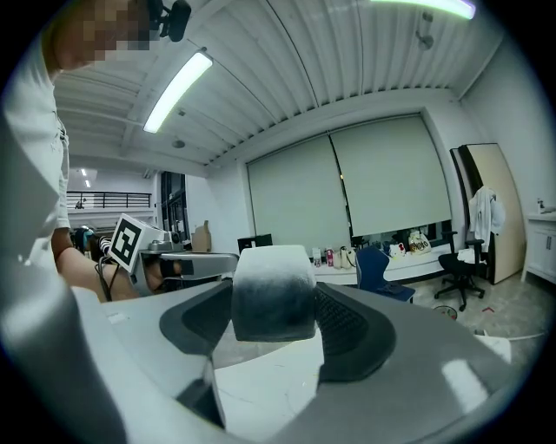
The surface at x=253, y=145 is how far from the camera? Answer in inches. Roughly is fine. I'd estimate 94 inches.
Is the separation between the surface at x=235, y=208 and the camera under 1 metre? No.
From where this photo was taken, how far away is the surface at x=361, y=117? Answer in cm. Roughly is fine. The surface at x=361, y=117 sits about 160 centimetres away.
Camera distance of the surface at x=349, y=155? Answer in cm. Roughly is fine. Around 189 centimetres.
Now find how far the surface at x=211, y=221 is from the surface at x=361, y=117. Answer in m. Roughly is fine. Just about 3.86 metres.
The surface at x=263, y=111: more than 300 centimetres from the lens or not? No.
